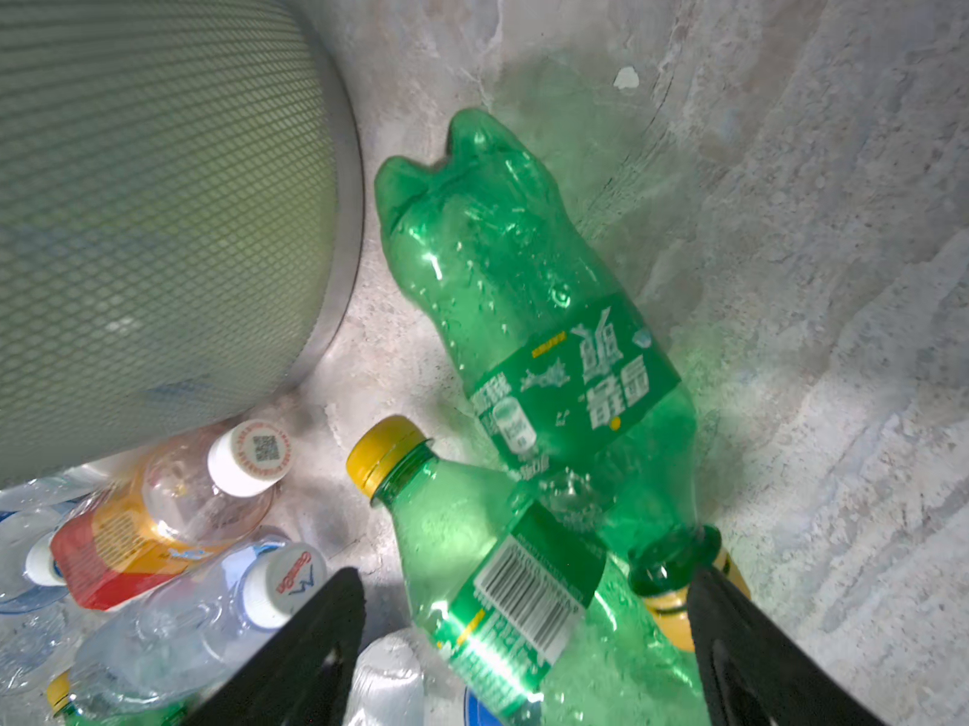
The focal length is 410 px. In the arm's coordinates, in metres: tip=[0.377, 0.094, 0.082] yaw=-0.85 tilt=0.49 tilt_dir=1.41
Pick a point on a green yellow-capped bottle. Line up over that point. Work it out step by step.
Green yellow-capped bottle: pixel (493, 567)
Where the gripper would land: (555, 521)
Error right in the picture ≈ -0.017 m
Error up in the picture ≈ -0.012 m
Picture right, in the arm's axes = (cos(yaw), sin(yaw)) = (cos(-0.85), sin(-0.85)) = (0.660, -0.751)
Picture up, in the arm's axes = (-sin(yaw), cos(yaw)) = (0.751, 0.660)
Move = error right · picture right + error up · picture up = -0.017 · (0.660, -0.751) + (-0.012) · (0.751, 0.660) = (-0.020, 0.005) m
Target = tip + move = (0.377, 0.094) + (-0.020, 0.005) = (0.357, 0.099) m
Length of the move = √((-0.020)² + 0.005²) = 0.021 m
Lined up already (within 0.02 m)? 0.021 ≥ 0.02, so no
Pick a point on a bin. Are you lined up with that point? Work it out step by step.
Bin: pixel (115, 189)
Where the gripper would land: (555, 521)
Error right in the picture ≈ -0.098 m
Error up in the picture ≈ 0.087 m
Picture right, in the arm's axes = (cos(yaw), sin(yaw)) = (cos(-0.85), sin(-0.85)) = (0.660, -0.751)
Picture up, in the arm's axes = (-sin(yaw), cos(yaw)) = (0.751, 0.660)
Move = error right · picture right + error up · picture up = -0.098 · (0.660, -0.751) + 0.087 · (0.751, 0.660) = (0.001, 0.131) m
Target = tip + move = (0.377, 0.094) + (0.001, 0.131) = (0.378, 0.225) m
Length of the move = √(0.001² + 0.131²) = 0.131 m
Lined up (within 0.02 m)? 0.131 ≥ 0.02, so no
